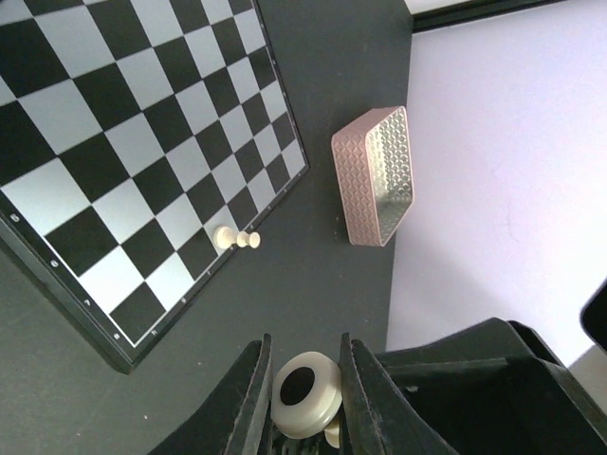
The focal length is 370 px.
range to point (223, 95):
308 mm
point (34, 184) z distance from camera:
197 mm
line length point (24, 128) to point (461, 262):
708 mm
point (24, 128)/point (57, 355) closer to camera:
Point (24, 128)
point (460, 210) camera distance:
733 mm
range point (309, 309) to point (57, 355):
299 mm
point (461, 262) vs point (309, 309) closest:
Point (309, 309)
